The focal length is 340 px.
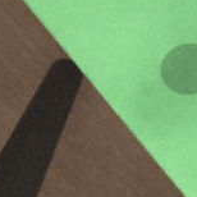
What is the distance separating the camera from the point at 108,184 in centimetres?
118.5

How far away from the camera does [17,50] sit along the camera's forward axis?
3.139 ft

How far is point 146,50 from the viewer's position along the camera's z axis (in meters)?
0.132

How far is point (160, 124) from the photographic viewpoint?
0.150 m

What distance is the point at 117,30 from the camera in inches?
5.09

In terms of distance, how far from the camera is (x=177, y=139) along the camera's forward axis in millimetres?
153

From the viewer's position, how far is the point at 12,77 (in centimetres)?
100.5
